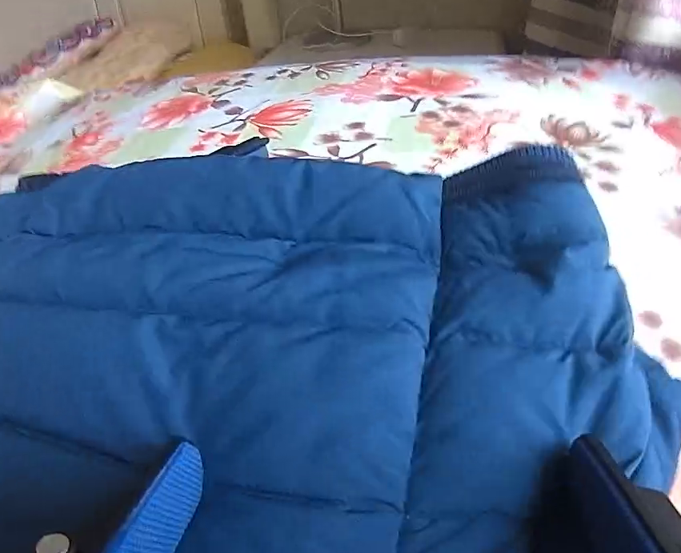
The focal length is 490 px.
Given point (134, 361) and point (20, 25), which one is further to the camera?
point (20, 25)

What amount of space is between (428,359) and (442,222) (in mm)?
60

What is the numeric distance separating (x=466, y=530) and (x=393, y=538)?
1.8cm

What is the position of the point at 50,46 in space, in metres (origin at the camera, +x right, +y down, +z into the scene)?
(-0.716, -0.569, 0.960)

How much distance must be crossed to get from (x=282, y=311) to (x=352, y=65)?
0.39 metres

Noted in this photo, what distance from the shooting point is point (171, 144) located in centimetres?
38.8

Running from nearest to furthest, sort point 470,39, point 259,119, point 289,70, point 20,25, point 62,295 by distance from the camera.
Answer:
1. point 62,295
2. point 259,119
3. point 289,70
4. point 470,39
5. point 20,25

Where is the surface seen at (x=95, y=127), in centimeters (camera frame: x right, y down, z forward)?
(-25.9, -15.8, 45.8)

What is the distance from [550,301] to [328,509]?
9.2cm

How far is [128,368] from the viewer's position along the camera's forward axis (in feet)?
0.48

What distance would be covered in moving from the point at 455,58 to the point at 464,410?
43.4cm

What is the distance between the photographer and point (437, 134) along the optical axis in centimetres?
34.1

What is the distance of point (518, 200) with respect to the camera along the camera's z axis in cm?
17.5

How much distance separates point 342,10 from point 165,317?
3.678ft

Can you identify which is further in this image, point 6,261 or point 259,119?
point 259,119

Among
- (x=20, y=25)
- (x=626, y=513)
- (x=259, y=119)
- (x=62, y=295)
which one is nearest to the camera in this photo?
(x=626, y=513)

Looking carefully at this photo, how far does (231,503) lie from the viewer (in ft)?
0.38

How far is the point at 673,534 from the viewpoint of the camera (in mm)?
65

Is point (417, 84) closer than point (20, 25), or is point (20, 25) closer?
point (417, 84)

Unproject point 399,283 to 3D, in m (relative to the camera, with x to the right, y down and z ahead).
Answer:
(0.019, 0.002, 0.159)

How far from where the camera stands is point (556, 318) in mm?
142

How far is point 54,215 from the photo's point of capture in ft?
0.71

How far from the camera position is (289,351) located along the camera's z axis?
0.14 meters
